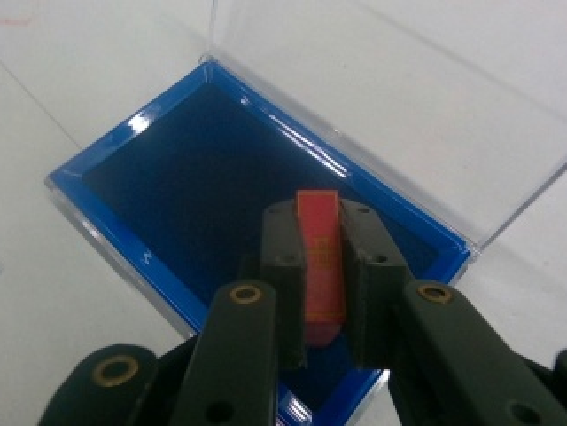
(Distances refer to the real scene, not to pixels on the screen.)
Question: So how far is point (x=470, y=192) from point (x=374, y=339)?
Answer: 10.8 cm

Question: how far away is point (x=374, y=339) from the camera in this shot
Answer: 7.7 cm

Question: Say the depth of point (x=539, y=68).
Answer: 19.2 cm

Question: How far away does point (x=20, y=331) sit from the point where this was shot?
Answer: 13.4 cm

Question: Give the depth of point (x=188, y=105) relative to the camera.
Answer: 16.0 cm

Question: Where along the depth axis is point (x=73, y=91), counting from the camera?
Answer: 18.3 cm

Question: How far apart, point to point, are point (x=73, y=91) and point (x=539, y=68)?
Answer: 23.0 cm

